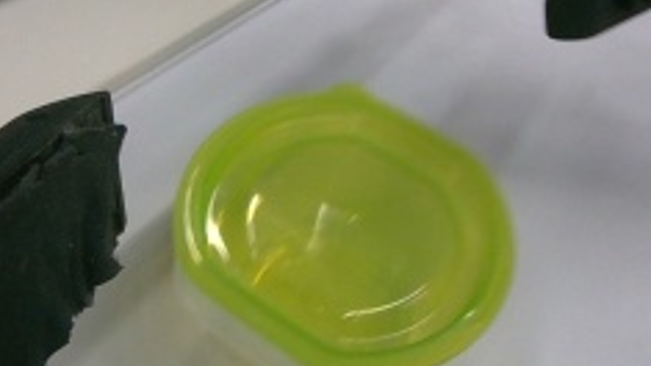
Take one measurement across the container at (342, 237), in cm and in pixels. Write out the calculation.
True size: about 9.9 cm
Edge pixels: (201, 149), (478, 338)
Apparent size = sqrt((478 - 201)^2 + (338 - 149)^2) = 335 px
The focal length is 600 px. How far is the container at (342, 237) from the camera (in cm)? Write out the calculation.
Distance = focal length * true size / apparent size = 600 * 9.9 / 335 = 17.7 cm
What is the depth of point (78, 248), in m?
0.078
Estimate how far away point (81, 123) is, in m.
0.080
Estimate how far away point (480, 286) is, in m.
0.180
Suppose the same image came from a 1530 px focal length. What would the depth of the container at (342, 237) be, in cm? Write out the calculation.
Distance = focal length * true size / apparent size = 1530 * 9.9 / 335 = 45.2 cm
